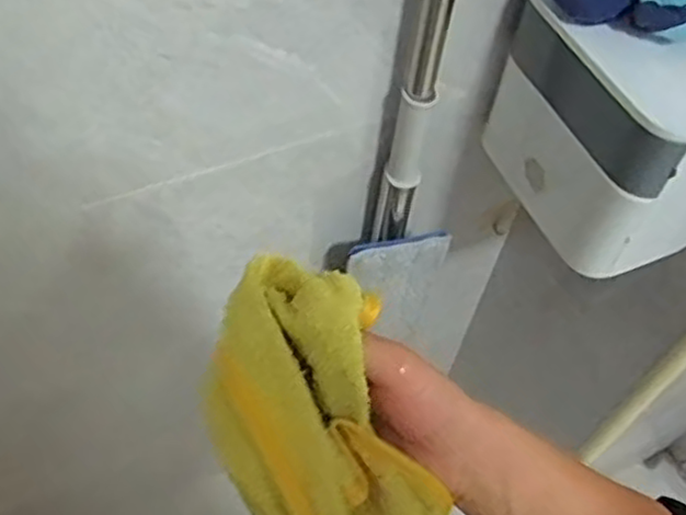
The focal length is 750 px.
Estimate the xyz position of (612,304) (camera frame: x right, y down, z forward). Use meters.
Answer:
(0.336, 0.056, 0.961)

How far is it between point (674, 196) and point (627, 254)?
7.5 centimetres

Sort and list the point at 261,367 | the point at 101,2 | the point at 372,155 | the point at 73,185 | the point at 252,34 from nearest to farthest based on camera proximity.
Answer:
the point at 261,367, the point at 101,2, the point at 252,34, the point at 73,185, the point at 372,155

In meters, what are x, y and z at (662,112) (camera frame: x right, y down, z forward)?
(0.254, -0.117, 0.601)

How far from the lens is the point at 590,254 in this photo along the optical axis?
0.71 meters

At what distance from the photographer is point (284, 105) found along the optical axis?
0.68 m

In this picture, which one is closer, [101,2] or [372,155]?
[101,2]

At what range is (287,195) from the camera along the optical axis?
31.20 inches

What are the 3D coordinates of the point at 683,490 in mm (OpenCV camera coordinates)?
(630, 428, 1460)

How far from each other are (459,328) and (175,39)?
3.120ft

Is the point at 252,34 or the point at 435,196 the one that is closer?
the point at 252,34

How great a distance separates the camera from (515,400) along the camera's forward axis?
122.0cm

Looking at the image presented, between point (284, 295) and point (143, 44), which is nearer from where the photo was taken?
point (284, 295)

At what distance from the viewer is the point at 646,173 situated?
614 millimetres

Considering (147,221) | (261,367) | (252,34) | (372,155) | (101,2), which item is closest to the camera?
(261,367)

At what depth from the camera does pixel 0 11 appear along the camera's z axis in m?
0.48

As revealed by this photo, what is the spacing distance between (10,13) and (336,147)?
35.9cm

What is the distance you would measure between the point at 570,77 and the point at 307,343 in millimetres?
404

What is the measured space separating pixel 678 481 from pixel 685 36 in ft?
3.55

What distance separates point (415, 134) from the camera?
72.1cm

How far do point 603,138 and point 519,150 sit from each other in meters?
0.12

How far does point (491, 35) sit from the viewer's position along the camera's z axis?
0.71 metres

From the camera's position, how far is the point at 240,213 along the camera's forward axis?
76.9cm
